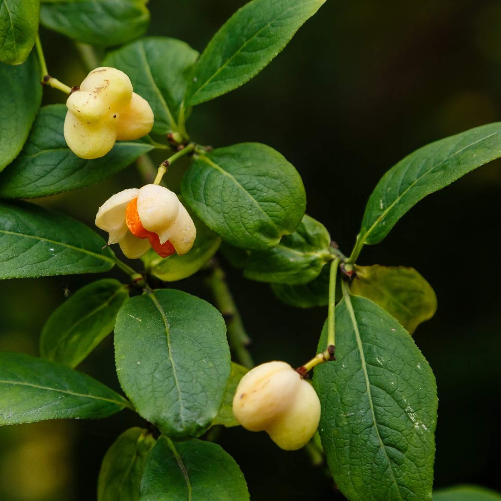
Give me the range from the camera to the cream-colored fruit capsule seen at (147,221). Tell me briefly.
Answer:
The cream-colored fruit capsule seen at (147,221) has a depth from the camera of 14.2 centimeters.
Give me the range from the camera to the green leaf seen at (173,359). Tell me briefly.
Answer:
The green leaf seen at (173,359) has a depth from the camera of 14.4 centimeters.
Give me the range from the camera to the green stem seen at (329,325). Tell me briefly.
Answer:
The green stem seen at (329,325) has a depth from the camera of 15.2 centimeters.
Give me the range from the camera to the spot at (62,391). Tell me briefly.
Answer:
The spot at (62,391) has a depth from the camera of 15.5 centimeters.
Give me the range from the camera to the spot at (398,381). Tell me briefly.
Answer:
The spot at (398,381) has a depth from the camera of 15.4 centimeters.
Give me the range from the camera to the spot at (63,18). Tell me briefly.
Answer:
The spot at (63,18) has a depth from the camera of 18.9 centimeters.
